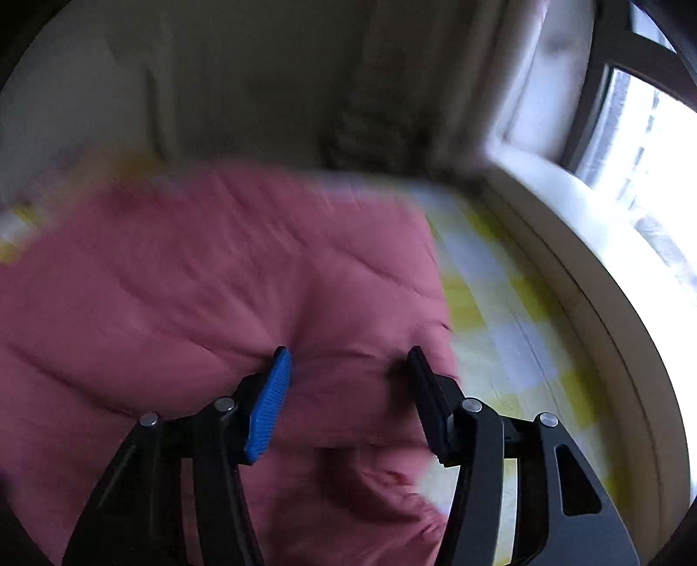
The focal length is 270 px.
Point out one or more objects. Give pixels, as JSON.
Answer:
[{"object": "bright window", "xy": [644, 183]}]

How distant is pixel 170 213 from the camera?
16.0 centimetres

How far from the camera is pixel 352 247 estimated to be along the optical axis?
0.158 meters

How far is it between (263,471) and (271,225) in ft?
0.453

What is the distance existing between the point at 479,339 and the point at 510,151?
1.269 ft

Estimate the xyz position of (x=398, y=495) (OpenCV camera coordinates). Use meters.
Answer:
(0.018, 0.079, 0.078)

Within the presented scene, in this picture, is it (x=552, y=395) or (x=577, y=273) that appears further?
(x=577, y=273)

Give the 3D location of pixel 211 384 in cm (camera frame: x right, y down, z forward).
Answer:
(-5.8, 4.2, 9.7)

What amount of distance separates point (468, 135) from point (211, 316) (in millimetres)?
355

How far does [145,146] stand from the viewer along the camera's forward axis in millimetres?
660

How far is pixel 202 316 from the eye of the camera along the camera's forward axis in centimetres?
11.7

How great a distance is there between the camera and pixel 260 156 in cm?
66.2

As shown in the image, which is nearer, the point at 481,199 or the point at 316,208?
the point at 316,208

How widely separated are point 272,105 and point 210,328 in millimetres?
879

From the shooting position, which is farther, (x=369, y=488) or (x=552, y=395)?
(x=552, y=395)

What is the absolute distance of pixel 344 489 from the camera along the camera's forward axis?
8.5 centimetres

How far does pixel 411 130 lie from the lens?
0.458 m

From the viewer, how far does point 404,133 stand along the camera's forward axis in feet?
1.571
